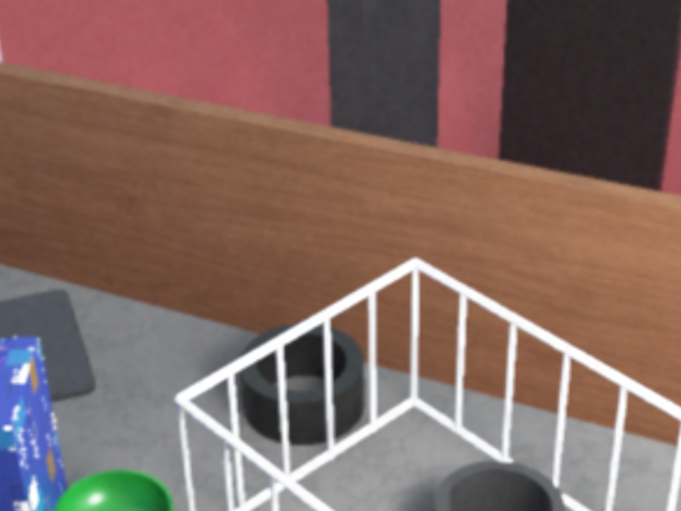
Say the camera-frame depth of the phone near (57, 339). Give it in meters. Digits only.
1.31
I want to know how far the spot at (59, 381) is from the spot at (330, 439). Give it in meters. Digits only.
0.26
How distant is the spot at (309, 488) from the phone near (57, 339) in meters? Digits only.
0.30
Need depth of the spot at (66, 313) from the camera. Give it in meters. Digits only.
1.34
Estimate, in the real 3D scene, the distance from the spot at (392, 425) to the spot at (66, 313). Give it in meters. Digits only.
0.34
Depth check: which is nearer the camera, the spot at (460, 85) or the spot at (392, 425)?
spot at (392, 425)
